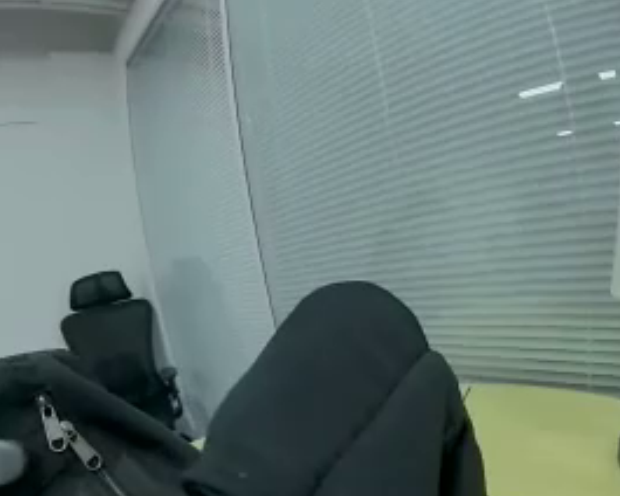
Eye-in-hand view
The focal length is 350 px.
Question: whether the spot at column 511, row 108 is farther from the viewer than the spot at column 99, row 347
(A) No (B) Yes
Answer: A

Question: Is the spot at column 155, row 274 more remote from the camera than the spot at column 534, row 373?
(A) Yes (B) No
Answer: A

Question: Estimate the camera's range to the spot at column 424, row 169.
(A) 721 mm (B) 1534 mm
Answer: A

